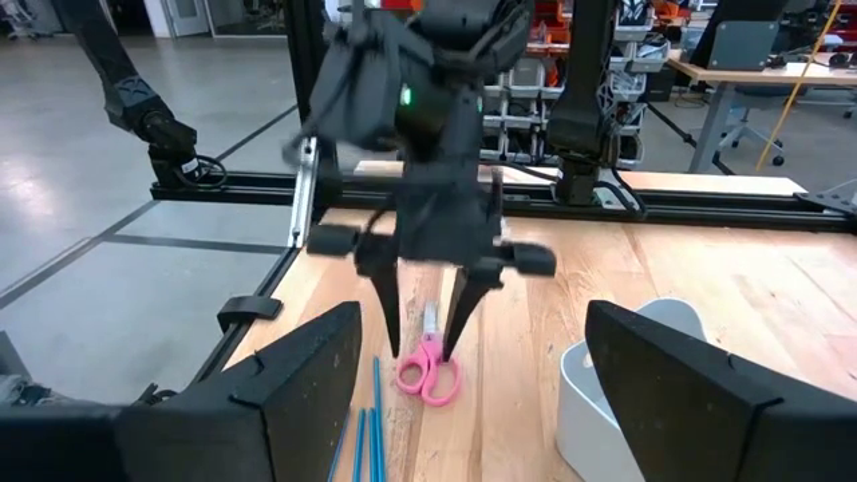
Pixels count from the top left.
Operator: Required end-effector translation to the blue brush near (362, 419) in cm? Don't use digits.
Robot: Left by seven centimetres, down by nineteen centimetres, forward by seventeen centimetres
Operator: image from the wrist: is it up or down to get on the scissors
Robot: Down
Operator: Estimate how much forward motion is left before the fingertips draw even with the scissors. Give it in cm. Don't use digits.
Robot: Twenty-three centimetres
